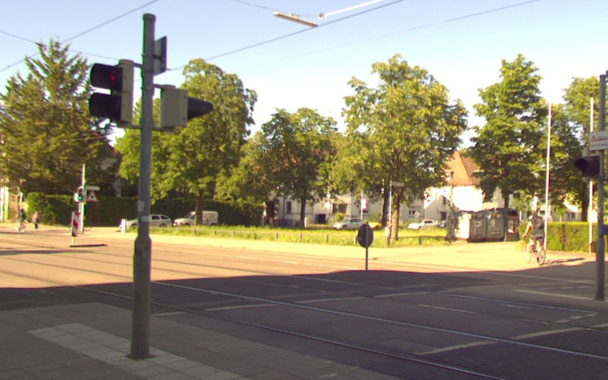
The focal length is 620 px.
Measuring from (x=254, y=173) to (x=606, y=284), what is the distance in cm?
3664

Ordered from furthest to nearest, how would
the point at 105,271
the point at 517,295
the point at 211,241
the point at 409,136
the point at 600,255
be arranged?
the point at 211,241
the point at 409,136
the point at 600,255
the point at 105,271
the point at 517,295

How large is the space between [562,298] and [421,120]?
1892cm

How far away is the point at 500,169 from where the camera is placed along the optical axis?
114 ft

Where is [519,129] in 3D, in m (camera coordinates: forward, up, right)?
(33.76, 3.31, 12.10)

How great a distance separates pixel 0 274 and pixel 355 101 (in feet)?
63.9

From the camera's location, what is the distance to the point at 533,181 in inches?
1456

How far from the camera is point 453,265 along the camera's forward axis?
20.7 metres

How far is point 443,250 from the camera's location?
27.1 metres

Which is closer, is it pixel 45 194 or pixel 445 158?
pixel 445 158

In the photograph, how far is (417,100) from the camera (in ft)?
109

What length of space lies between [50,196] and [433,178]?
45.0m

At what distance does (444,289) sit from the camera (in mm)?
11716

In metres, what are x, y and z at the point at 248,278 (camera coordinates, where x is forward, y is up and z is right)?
(13.71, -1.86, -1.17)

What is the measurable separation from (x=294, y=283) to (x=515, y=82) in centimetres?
2661

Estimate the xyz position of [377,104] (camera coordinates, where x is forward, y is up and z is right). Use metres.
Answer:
(30.94, 4.15, 3.73)

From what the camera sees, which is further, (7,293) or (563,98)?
(563,98)

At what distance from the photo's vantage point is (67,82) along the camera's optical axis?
208 feet

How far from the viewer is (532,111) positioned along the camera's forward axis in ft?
117

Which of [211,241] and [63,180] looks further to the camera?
[63,180]

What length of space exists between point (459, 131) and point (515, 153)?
6.37 meters

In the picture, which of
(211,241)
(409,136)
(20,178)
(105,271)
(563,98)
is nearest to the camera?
(105,271)

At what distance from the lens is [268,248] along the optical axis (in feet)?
99.7
